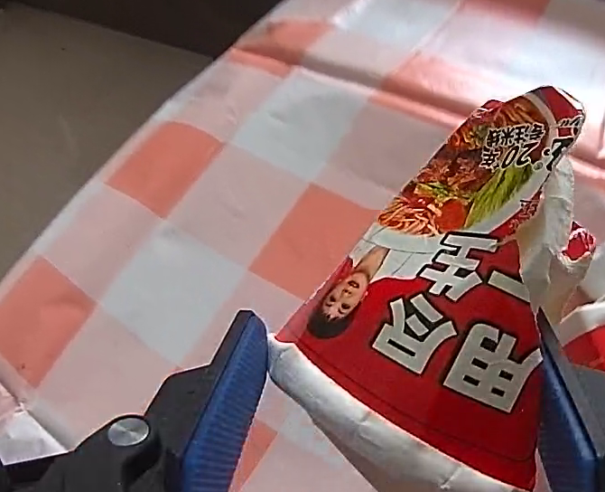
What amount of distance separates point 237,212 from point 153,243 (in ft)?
0.155

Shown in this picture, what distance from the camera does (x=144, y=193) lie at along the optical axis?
29.9 centimetres

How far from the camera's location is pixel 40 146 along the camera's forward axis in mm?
758

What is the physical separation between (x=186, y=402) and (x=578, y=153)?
0.778 feet

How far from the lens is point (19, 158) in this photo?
29.61 inches

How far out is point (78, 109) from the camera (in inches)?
30.86

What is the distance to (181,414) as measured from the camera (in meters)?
0.089

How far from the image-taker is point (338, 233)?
26.5 cm

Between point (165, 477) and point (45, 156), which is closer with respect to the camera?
point (165, 477)

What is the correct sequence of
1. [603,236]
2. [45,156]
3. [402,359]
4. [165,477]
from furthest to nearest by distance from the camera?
[45,156], [603,236], [402,359], [165,477]

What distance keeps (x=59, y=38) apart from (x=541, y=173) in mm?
1018

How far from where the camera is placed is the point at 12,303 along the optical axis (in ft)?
0.908

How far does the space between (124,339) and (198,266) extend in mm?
52

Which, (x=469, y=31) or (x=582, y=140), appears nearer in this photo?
(x=582, y=140)

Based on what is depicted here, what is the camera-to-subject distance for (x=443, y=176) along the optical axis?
0.374 feet

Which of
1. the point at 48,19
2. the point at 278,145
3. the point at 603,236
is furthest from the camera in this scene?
the point at 48,19

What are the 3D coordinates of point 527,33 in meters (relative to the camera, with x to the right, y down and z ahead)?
(0.142, -0.135, 0.315)

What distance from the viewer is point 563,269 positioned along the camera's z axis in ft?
0.312

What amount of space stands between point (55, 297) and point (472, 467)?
0.804 ft

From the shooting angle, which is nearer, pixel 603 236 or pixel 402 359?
pixel 402 359

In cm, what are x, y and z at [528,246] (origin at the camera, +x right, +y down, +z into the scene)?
(4.0, 0.1, 9.4)

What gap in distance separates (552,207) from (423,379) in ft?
0.129

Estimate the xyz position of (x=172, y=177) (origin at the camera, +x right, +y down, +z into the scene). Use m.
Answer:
(-0.073, -0.036, 0.301)
